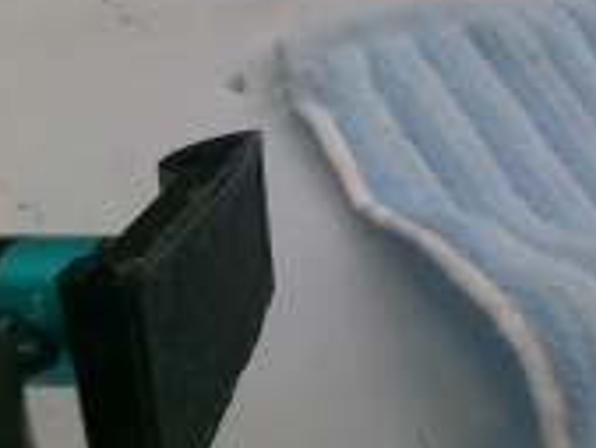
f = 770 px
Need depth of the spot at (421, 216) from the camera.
0.184 m from the camera.
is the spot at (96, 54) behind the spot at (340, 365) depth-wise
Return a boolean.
True
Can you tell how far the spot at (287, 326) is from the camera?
Its depth is about 0.170 m.
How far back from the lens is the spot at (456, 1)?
The depth is 0.238 m.
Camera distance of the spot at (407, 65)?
Around 0.218 m.
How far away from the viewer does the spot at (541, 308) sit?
0.153 m.
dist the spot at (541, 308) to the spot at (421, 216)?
About 0.042 m.
